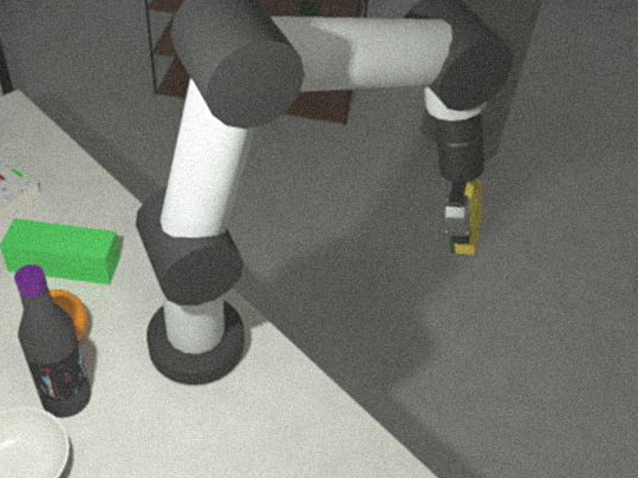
1. Report the depth difference of the spot at pixel [84, 123] with respect to the block near [62, 250]. Report lengths in cm. Number only.
170
2. Report the depth difference of the spot at pixel [26, 254] with respect to the spot at pixel [212, 221]. Report lengths in cm. Number only.
24
3. Report the depth difference of the spot at pixel [304, 233] with respect to the spot at pixel [148, 365]. Report lengths in cm. Number only.
146
4. 30 cm — is the spot at pixel [259, 50] closer than that to the camera? Yes or no?
no
